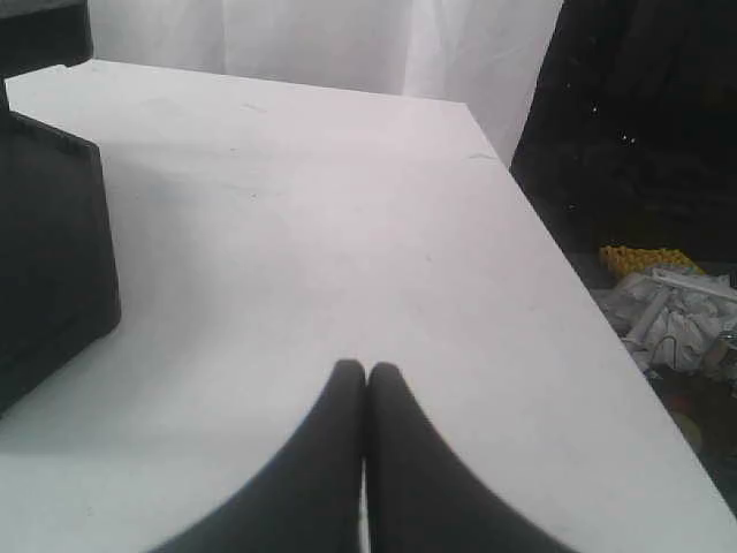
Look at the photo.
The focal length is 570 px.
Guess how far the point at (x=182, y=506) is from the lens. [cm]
25.9 centimeters from the camera.

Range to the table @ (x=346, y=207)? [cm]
Looks like 47.7 centimeters.

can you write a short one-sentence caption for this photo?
a gripper points out over a mostly bare white surface, with a black object at the left and some clutter off to the right.

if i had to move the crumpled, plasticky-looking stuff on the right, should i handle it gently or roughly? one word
gently

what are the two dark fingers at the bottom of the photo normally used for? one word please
gripping

